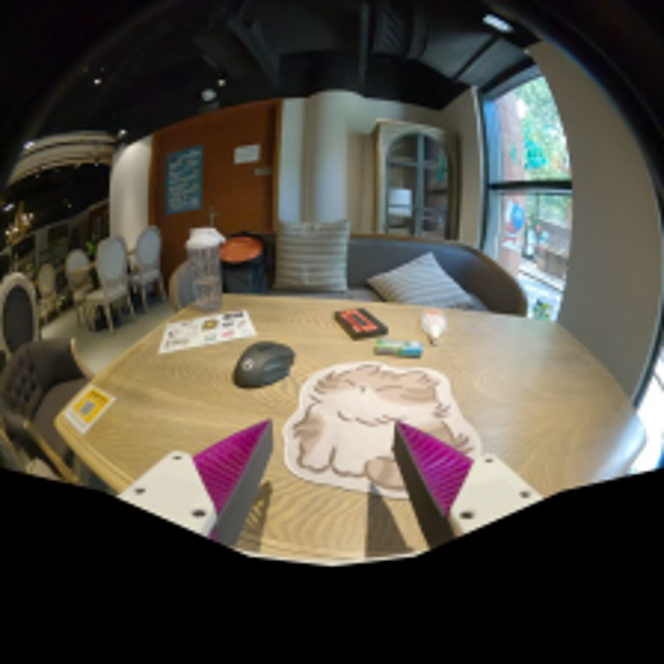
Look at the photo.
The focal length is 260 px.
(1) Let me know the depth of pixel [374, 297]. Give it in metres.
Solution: Roughly 1.42 m.
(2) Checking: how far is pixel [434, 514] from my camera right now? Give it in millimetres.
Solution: Roughly 72 mm.
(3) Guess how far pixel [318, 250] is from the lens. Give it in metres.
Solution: Roughly 1.46 m.
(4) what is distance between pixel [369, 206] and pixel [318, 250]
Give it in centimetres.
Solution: Roughly 151 cm.
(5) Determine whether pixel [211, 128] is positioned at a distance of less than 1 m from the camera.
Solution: No.
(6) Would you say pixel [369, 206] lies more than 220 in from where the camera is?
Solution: No.
